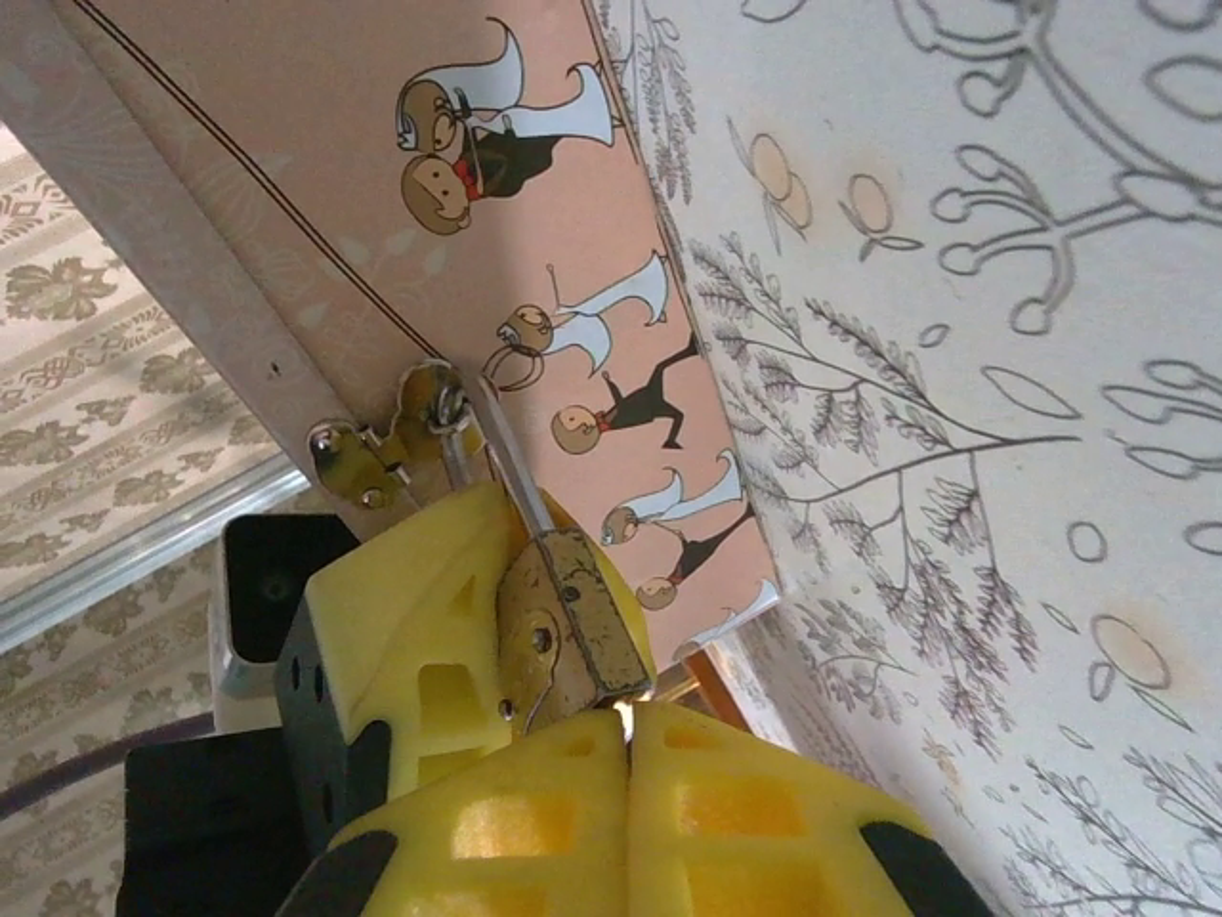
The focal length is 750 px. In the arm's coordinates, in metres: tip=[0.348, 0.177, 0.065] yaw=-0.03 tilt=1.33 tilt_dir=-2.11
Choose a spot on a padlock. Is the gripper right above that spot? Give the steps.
Padlock: at (575, 616)
Where the gripper would land: (982, 547)
Offset right in the image ~ -0.017 m
Offset up in the image ~ -0.009 m
Image right, in the arm's axes = (cos(yaw), sin(yaw)) = (cos(-0.03), sin(-0.03)) = (1.000, -0.030)
Image up, in the arm's axes = (-sin(yaw), cos(yaw)) = (0.030, 1.000)
Move = offset right * image right + offset up * image up = -0.017 * (1.000, -0.030) + (-0.009) * (0.030, 1.000) = (-0.017, -0.008) m
Target = tip + move = (0.348, 0.177) + (-0.017, -0.008) = (0.331, 0.169) m
Distance to move = sqrt((-0.017)**2 + (-0.008)**2) = 0.019 m
Lined up (within 0.02 m)? 0.019 < 0.02, so yes
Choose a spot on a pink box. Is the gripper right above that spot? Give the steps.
Pink box: at (382, 211)
Where the gripper would land: (982, 547)
Offset right in the image ~ -0.089 m
Offset up in the image ~ -0.020 m, after correcting for the viewing angle (in raw pixels, the point is above the landing spot)
Image right, in the arm's axes = (cos(yaw), sin(yaw)) = (cos(-0.03), sin(-0.03)) = (1.000, -0.030)
Image up, in the arm's axes = (-sin(yaw), cos(yaw)) = (0.030, 1.000)
Move = offset right * image right + offset up * image up = -0.089 * (1.000, -0.030) + (-0.020) * (0.030, 1.000) = (-0.090, -0.017) m
Target = tip + move = (0.348, 0.177) + (-0.090, -0.017) = (0.258, 0.160) m
Distance to move = sqrt((-0.090)**2 + (-0.017)**2) = 0.092 m
Lined up (within 0.02 m)? 0.092 >= 0.02, so no
